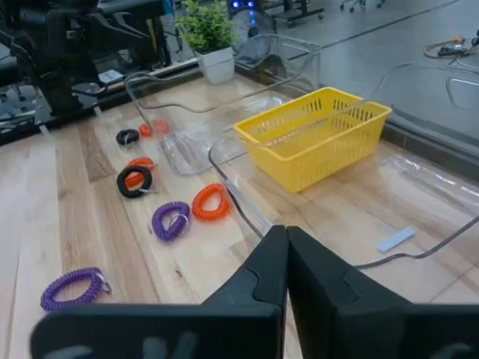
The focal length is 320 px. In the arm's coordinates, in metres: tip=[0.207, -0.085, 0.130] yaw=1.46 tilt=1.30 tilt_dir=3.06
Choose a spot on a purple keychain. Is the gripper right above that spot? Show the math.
Purple keychain: at (72, 287)
Going straight down, the gripper lands: below the image
Error right in the image ~ -0.208 m
Error up in the image ~ 0.111 m
Image right, in the arm's axes = (cos(yaw), sin(yaw)) = (cos(1.46), sin(1.46)) = (0.111, 0.994)
Image up, in the arm's axes = (-sin(yaw), cos(yaw)) = (-0.994, 0.111)
Move = error right * image right + error up * image up = -0.208 * (0.111, 0.994) + 0.111 * (-0.994, 0.111) = (-0.133, -0.194) m
Target = tip + move = (0.207, -0.085) + (-0.133, -0.194) = (0.074, -0.279) m
Distance to move = sqrt((-0.133)**2 + (-0.194)**2) = 0.235 m
Lined up (within 0.02 m)? 0.235 >= 0.02, so no
